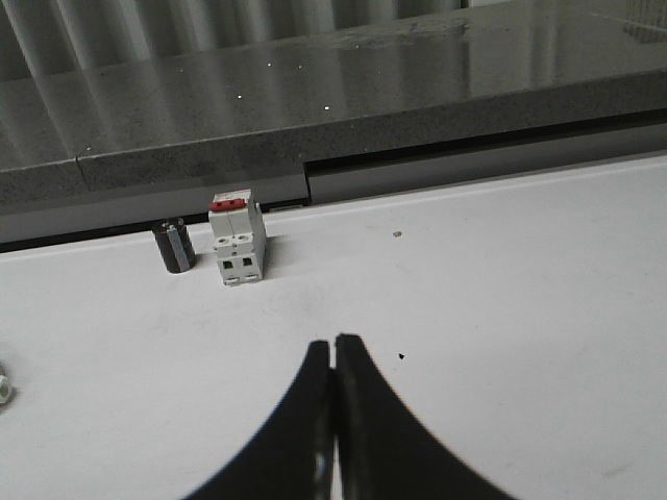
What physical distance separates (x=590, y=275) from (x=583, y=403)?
0.439 feet

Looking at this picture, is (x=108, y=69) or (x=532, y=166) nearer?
(x=532, y=166)

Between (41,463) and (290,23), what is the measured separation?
95.8 centimetres

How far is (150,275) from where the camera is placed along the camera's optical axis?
19.78 inches

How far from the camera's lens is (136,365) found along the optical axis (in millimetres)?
392

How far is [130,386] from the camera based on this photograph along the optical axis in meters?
0.37

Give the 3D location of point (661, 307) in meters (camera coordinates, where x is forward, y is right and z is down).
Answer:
(0.364, 0.233, 0.049)

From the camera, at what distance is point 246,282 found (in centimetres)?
46.5

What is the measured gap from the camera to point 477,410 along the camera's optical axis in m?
0.31

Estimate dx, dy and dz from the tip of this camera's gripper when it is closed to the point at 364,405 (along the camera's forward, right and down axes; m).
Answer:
(-0.033, 0.003, -0.005)

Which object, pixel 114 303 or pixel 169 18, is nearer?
pixel 114 303

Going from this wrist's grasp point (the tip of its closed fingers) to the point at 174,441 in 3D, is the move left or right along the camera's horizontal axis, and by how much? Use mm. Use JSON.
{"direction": "left", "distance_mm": 101}

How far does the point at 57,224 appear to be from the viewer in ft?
1.90

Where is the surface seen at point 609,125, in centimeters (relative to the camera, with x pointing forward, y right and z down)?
(56.2, 30.3, -12.2)

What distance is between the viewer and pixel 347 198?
0.58m

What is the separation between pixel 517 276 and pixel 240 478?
0.39m

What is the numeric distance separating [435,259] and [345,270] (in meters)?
0.08

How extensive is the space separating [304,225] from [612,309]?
0.969ft

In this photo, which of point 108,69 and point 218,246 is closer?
point 218,246

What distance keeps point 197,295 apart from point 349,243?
15.1 cm

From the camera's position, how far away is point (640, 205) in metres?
0.48

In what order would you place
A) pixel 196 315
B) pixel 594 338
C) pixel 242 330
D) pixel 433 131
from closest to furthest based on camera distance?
pixel 594 338 < pixel 242 330 < pixel 196 315 < pixel 433 131

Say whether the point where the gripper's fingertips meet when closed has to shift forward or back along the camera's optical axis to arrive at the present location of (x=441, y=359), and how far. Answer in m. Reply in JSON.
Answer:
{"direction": "forward", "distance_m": 0.234}

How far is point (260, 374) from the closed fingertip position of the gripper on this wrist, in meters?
0.26

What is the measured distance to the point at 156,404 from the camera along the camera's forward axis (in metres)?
0.35

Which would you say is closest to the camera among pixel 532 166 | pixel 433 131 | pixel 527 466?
pixel 527 466

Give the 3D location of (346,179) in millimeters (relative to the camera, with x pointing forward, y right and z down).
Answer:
(573, 19, -65)
